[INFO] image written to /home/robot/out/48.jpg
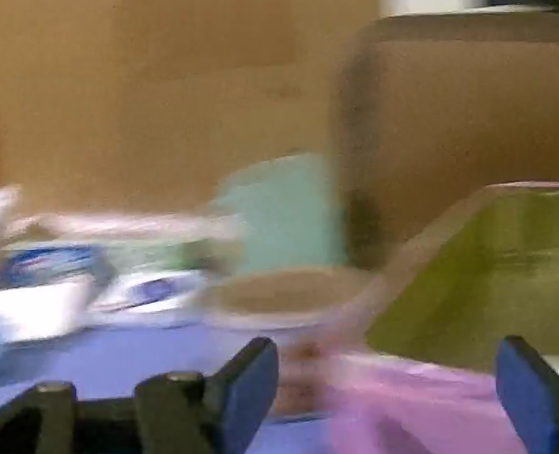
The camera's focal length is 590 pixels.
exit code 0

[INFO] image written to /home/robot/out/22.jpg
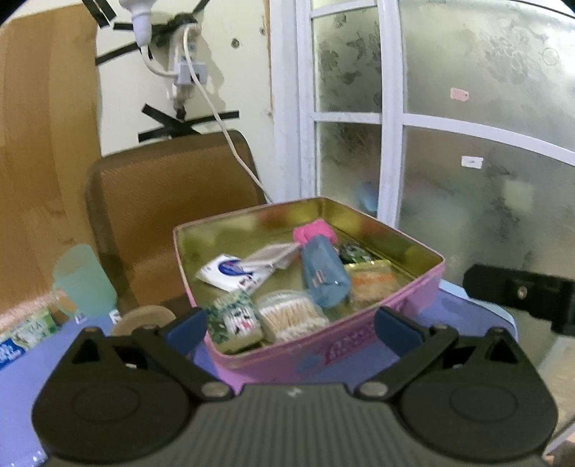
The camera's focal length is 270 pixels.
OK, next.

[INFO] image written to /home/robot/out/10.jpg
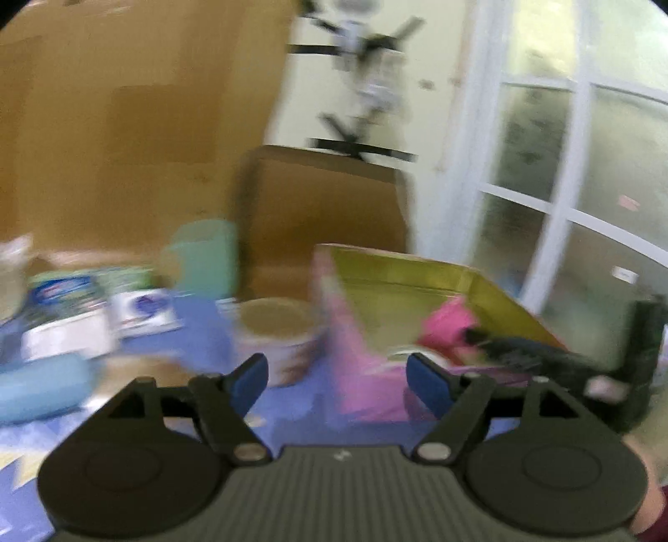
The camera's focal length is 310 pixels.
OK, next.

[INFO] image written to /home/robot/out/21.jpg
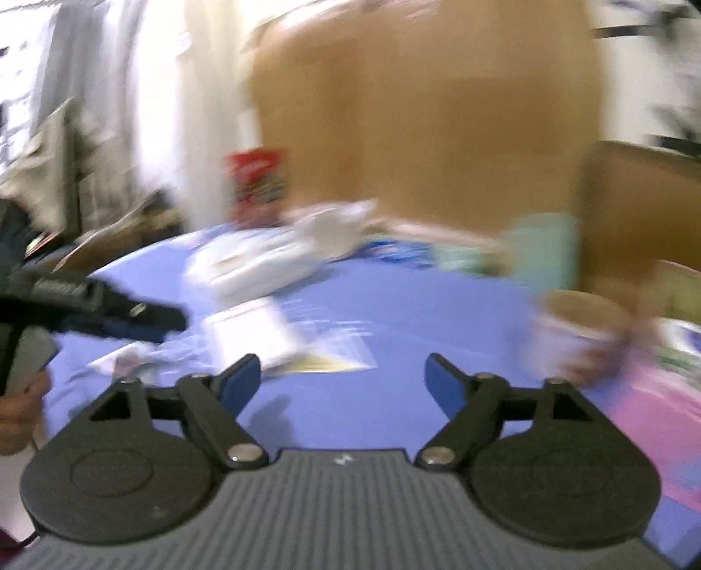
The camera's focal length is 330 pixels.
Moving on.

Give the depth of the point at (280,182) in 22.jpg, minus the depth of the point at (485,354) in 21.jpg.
309 mm

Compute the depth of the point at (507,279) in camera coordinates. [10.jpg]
521 mm

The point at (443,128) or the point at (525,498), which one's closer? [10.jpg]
the point at (525,498)

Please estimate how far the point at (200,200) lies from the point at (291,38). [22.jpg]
384 mm

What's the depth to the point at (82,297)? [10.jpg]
291 mm

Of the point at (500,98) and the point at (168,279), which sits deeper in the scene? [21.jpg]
the point at (168,279)

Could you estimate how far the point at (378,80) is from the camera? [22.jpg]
394 mm

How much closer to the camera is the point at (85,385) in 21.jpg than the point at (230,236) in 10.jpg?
171 mm

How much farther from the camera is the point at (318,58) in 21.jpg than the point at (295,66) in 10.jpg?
74 mm

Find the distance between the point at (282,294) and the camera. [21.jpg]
389 mm

